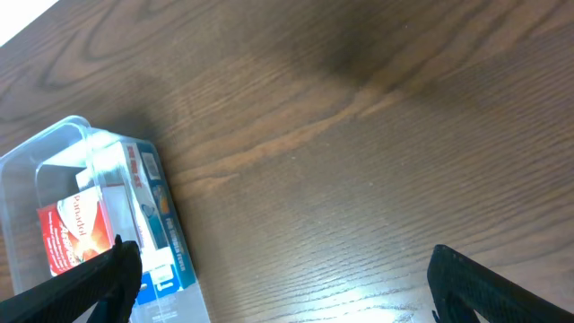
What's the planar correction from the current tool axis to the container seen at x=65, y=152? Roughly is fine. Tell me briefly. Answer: You'd move 9 in left and 2 in down.
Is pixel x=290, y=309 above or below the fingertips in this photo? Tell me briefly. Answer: Pixel x=290, y=309 appears below the fingertips in the photo.
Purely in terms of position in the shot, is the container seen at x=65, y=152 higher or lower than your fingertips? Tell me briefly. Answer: In the shot, the container seen at x=65, y=152 appears higher than the fingertips.
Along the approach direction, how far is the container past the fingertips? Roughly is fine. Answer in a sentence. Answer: Along the tool axis, the container sits beyond the tool tip by 8 in.
